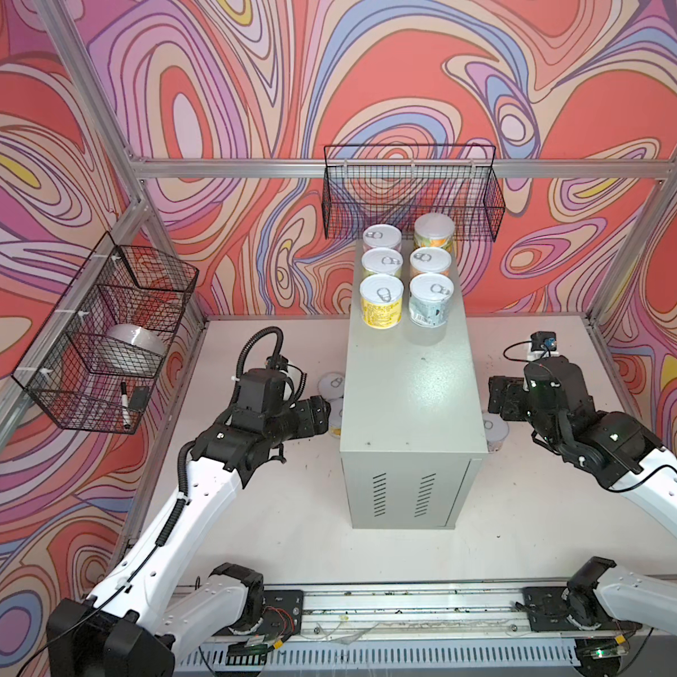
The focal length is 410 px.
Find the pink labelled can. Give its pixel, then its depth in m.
(378, 235), 0.807 m
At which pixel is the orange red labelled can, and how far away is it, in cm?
(425, 259), 76.1 cm
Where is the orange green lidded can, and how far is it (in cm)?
(436, 229), 78.3 cm
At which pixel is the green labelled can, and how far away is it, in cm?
(379, 260), 76.0 cm
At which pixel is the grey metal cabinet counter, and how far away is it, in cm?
(413, 438), 58.9 cm
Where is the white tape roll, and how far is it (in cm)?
(137, 344), 73.0 cm
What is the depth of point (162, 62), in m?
0.78
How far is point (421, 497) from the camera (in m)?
0.72
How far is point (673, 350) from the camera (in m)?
0.94
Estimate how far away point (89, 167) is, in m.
0.81
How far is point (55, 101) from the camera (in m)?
0.73
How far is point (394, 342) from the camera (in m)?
0.71
